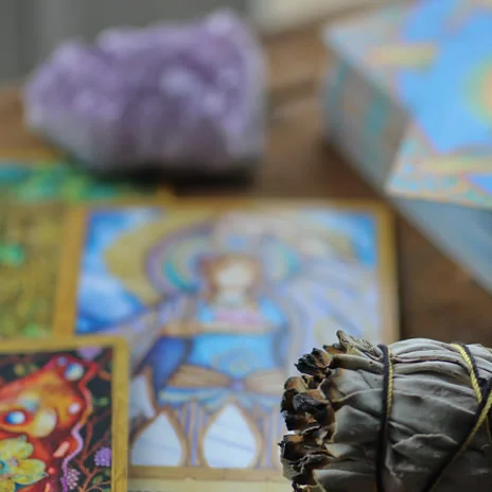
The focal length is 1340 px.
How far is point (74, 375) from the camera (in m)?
0.251
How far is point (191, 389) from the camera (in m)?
0.257
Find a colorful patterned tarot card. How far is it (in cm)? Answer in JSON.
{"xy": [228, 345], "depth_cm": 26.6}
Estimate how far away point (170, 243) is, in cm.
28.9
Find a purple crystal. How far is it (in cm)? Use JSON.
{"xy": [155, 98], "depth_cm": 29.7}
